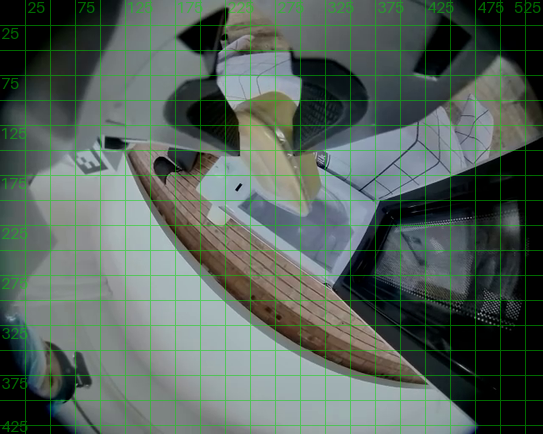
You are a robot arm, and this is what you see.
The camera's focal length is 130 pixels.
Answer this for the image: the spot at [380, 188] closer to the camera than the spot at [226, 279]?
Yes
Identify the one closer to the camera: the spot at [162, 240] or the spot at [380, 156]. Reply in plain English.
When the spot at [162, 240] and the spot at [380, 156] are compared by distance to the camera, the closer is the spot at [380, 156].
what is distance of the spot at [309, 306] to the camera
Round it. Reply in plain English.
The estimated depth of the spot at [309, 306] from the camera is 0.64 m.
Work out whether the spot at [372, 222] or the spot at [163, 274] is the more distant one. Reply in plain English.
Between the spot at [372, 222] and the spot at [163, 274], the greater distance from the camera belongs to the spot at [163, 274].
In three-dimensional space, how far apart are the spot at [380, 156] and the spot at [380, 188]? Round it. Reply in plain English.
The spot at [380, 188] lies at a distance from the spot at [380, 156] of about 0.09 m.
